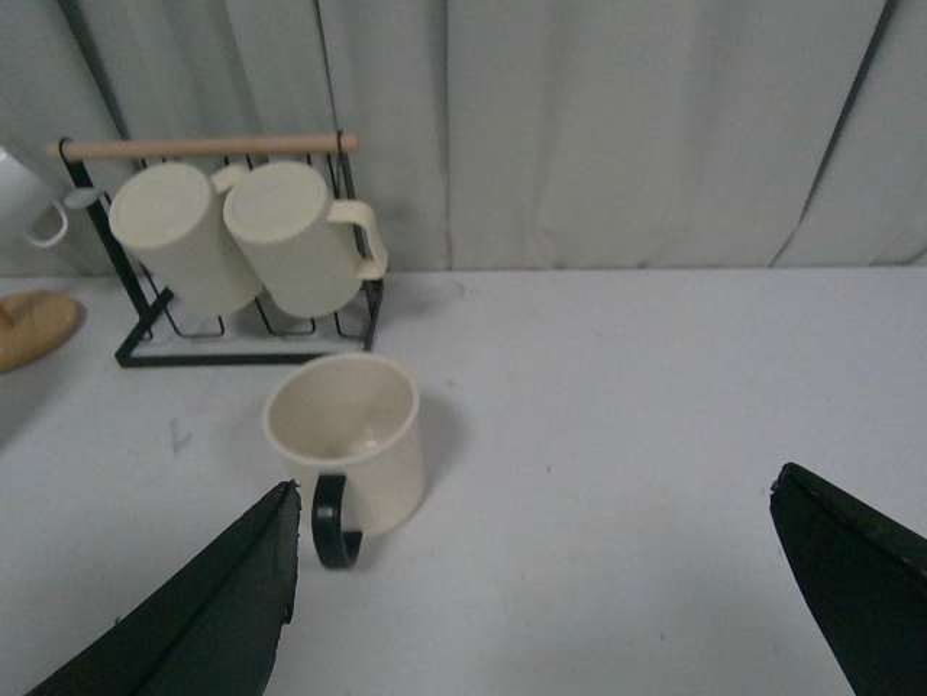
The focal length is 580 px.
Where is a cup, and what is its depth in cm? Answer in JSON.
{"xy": [342, 416], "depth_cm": 41.7}
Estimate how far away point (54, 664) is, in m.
0.322
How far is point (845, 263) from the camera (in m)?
0.589
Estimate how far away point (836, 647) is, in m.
0.085
